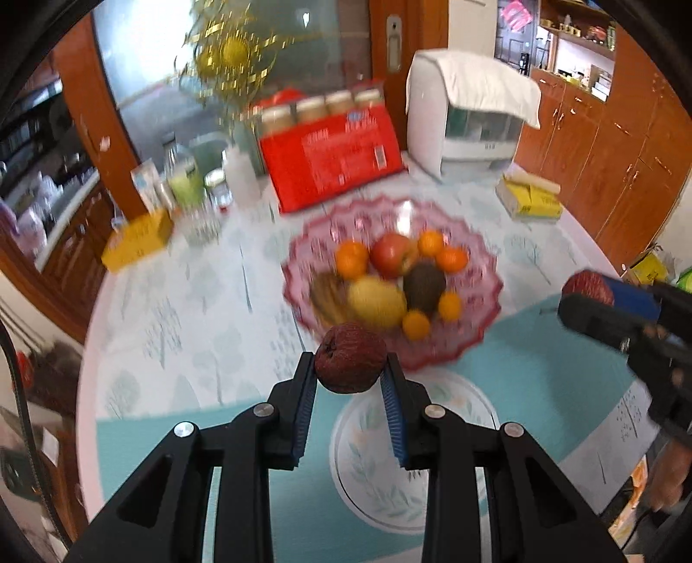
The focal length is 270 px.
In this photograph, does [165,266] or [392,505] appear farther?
[165,266]

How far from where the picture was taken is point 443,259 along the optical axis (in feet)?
1.07

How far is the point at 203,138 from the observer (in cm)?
39.3

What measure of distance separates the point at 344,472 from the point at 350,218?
0.34 m

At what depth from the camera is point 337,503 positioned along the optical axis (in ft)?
0.73

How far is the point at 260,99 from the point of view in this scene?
45.5cm

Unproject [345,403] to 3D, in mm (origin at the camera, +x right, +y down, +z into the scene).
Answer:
(1, 127, 290)

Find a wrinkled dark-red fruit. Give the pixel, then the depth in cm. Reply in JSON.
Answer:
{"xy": [350, 364], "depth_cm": 10.2}

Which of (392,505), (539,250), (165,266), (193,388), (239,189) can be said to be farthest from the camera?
(239,189)

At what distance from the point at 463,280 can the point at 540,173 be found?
2060 mm

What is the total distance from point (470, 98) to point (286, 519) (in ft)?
2.21

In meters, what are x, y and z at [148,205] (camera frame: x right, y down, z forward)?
(-0.479, -0.216, 0.495)

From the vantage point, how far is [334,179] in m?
0.46

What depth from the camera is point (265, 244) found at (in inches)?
17.59

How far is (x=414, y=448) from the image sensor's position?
67 mm

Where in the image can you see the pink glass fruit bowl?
(484, 276)

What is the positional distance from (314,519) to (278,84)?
0.75m

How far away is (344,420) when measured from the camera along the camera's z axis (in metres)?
0.28

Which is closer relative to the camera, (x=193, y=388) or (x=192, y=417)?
(x=192, y=417)
